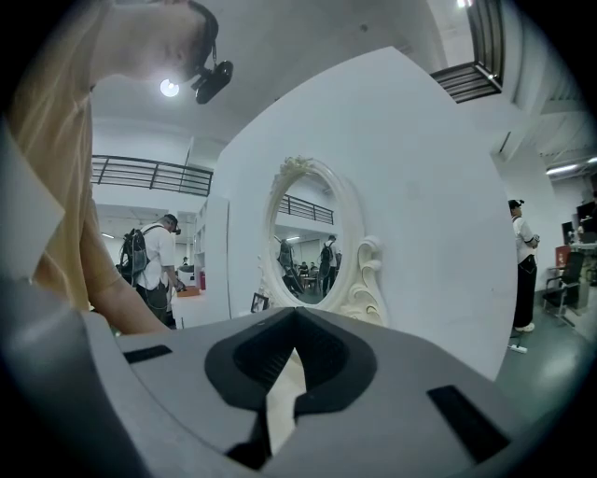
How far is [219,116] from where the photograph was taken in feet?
10.294

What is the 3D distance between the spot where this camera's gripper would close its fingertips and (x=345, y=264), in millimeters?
328

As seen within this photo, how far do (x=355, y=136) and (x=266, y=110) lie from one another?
50.08 inches

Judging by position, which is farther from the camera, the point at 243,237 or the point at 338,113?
the point at 243,237

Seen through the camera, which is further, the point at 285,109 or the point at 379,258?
the point at 285,109

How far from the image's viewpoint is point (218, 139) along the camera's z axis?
386.8 centimetres

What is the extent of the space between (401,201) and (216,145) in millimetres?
5791

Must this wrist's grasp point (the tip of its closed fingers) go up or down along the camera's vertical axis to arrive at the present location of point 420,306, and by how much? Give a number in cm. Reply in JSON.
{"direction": "down", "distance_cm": 12.5}

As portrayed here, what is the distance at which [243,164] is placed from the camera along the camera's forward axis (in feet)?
4.455

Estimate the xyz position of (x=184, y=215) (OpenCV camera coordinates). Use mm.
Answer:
(-2942, -604, 3059)

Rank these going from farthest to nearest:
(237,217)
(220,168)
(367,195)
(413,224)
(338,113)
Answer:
(220,168), (237,217), (338,113), (367,195), (413,224)

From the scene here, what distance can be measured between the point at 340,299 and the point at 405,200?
34.6 cm

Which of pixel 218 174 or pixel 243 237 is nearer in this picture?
pixel 243 237

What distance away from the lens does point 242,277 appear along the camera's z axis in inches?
45.42

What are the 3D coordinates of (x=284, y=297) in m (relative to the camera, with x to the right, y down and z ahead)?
(-0.059, 0.286, 0.649)

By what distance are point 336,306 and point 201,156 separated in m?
5.459

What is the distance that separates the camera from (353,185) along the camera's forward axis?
1.458 ft

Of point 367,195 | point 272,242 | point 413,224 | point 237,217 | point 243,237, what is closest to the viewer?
point 413,224

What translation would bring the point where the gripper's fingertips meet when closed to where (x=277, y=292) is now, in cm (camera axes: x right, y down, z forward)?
(-9.1, 21.8, 56.3)

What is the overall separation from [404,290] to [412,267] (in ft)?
0.221

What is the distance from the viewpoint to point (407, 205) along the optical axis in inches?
12.63

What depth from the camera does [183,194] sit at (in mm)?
3022

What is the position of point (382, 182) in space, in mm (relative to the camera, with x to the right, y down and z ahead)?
(260, -169, 371)

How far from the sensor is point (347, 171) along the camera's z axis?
46.2 centimetres

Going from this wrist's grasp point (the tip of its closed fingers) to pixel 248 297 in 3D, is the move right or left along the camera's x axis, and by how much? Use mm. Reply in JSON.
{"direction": "left", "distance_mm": 381}

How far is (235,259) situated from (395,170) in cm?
137.0

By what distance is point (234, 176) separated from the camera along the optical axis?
1.572m
